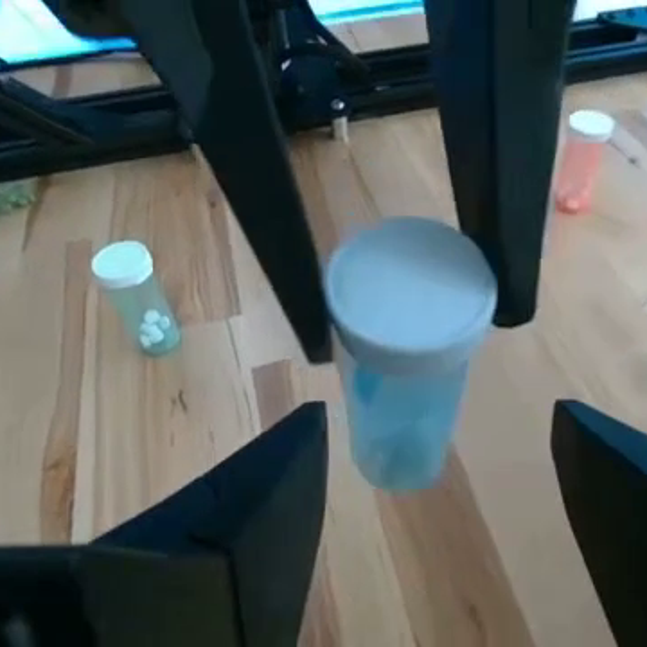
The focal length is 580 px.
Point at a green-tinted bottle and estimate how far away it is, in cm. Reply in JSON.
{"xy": [132, 295], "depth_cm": 28.2}
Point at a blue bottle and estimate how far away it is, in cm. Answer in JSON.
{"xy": [405, 351], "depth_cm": 8.3}
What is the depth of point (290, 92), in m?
0.43
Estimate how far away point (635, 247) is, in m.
0.37
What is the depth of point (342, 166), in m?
0.43
